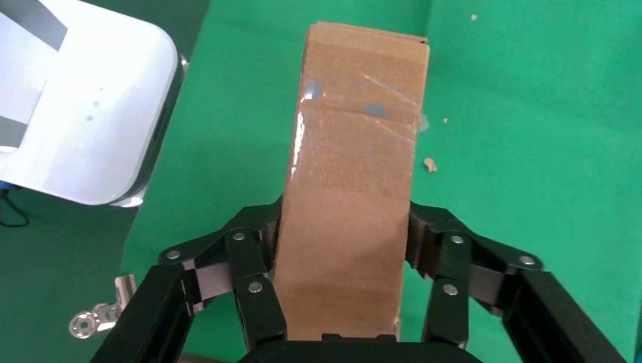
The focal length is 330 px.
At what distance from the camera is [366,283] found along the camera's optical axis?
0.429ft

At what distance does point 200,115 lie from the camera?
39.6cm

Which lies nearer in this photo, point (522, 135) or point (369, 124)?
point (369, 124)

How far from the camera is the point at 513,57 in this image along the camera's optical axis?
40.8 centimetres

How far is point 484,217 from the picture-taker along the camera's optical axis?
0.385 m

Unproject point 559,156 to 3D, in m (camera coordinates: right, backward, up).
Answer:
(0.283, -0.392, 0.035)

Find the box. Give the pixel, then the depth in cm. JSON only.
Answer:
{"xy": [344, 231], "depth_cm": 13.0}

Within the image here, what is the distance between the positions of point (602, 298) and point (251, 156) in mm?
435

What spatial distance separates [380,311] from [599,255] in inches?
15.28

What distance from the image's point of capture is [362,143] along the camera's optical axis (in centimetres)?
13.0

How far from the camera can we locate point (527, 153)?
0.393 m

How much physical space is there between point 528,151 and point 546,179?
0.039 meters

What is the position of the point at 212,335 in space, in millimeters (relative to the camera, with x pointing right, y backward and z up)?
(-124, -368, -169)

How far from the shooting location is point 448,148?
0.393m

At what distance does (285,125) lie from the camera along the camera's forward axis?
15.54 inches

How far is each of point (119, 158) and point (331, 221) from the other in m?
0.374

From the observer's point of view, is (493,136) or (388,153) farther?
(493,136)
